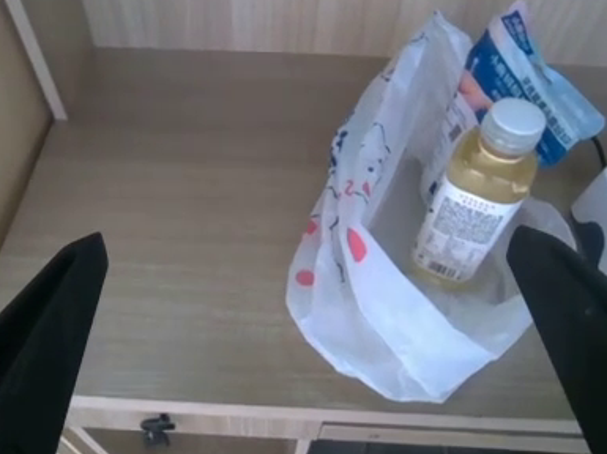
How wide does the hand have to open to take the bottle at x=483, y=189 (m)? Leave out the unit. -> 0.059
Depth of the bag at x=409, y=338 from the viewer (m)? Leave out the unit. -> 0.388
